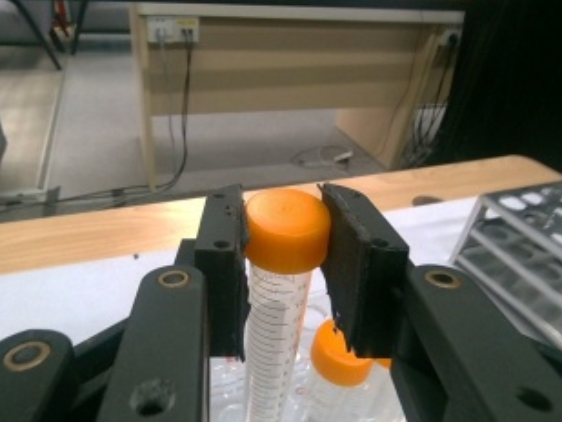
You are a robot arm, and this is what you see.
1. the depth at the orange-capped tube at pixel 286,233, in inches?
3.5
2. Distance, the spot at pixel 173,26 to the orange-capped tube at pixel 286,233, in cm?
138.6
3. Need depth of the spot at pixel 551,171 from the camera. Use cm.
60.8
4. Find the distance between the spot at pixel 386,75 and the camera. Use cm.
166.0
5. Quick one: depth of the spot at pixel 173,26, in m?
1.277
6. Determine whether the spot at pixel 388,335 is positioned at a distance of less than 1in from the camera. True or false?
False.
